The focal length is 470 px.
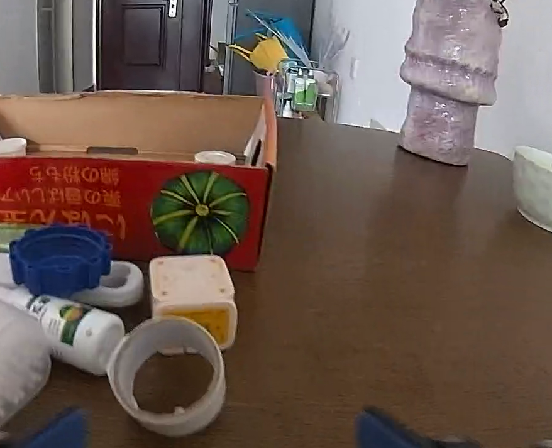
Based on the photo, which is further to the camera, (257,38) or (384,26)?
(257,38)

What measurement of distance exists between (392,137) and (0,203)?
1.897ft

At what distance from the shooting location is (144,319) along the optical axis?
235 millimetres

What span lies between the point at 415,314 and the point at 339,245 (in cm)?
8.7

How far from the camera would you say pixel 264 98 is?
1.540 ft

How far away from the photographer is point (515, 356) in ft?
0.828

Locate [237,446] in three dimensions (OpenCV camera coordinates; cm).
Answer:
(-1.5, 9.0, 17.6)

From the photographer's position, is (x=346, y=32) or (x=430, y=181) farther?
(x=346, y=32)

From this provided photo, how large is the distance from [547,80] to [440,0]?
0.258 metres

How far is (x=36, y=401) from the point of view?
0.177 m

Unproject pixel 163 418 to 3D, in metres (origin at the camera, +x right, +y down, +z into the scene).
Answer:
(-0.042, 0.073, 0.162)

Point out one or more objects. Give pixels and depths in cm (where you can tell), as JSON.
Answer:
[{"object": "open white ring cup", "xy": [170, 379]}, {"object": "small square tub", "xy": [192, 297], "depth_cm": 21.1}]

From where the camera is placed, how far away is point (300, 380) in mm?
215

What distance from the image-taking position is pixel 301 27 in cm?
295.6

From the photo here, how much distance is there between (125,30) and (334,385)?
194.23 inches

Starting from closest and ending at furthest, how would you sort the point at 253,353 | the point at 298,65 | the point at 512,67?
the point at 253,353, the point at 512,67, the point at 298,65

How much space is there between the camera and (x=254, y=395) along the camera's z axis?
0.203 m

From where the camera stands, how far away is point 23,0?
2729 millimetres
